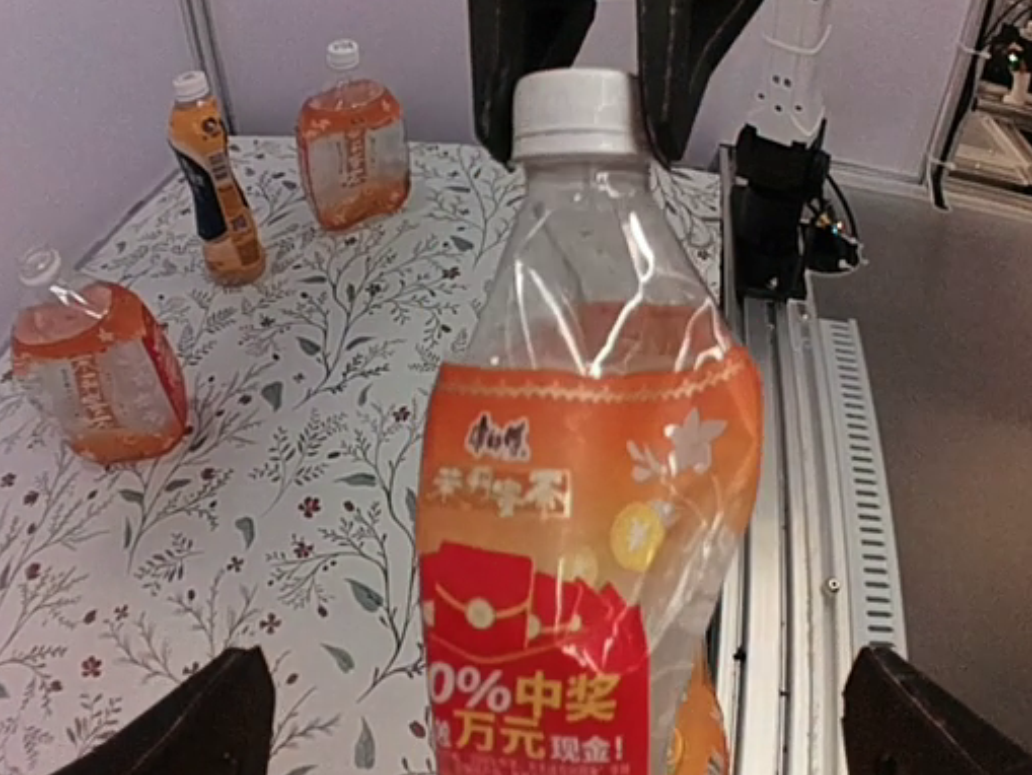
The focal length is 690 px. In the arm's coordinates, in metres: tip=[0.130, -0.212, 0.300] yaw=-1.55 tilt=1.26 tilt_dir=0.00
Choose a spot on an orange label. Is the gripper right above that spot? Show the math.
Orange label: pixel (572, 502)
Where the gripper would land: (557, 696)
Gap right in the image ≈ 0.001 m
Gap up in the image ≈ 0.021 m
Image right, in the arm's axes = (cos(yaw), sin(yaw)) = (cos(-1.55), sin(-1.55)) = (0.021, -1.000)
Image up, in the arm's axes = (-sin(yaw), cos(yaw)) = (1.000, 0.021)
Move = gap right · image right + gap up · image up = 0.001 · (0.021, -1.000) + 0.021 · (1.000, 0.021) = (0.021, -0.001) m
New position = tip + move = (0.130, -0.212) + (0.021, -0.001) = (0.151, -0.213) m
Length of the move = √(0.021² + (-0.001)²) = 0.021 m
Lined up (within 0.02 m)? 0.021 ≥ 0.02, so no
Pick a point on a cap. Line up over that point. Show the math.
Cap: pixel (572, 110)
Where the gripper would land: (557, 696)
Gap right in the image ≈ 0.002 m
Gap up in the image ≈ 0.086 m
Image right, in the arm's axes = (cos(yaw), sin(yaw)) = (cos(-1.55), sin(-1.55)) = (0.021, -1.000)
Image up, in the arm's axes = (-sin(yaw), cos(yaw)) = (1.000, 0.021)
Move = gap right · image right + gap up · image up = 0.002 · (0.021, -1.000) + 0.086 · (1.000, 0.021) = (0.086, 0.000) m
New position = tip + move = (0.130, -0.212) + (0.086, 0.000) = (0.216, -0.212) m
Length of the move = √(0.086² + 0.000²) = 0.086 m
Already lined up (within 0.02 m)? 0.086 ≥ 0.02, so no
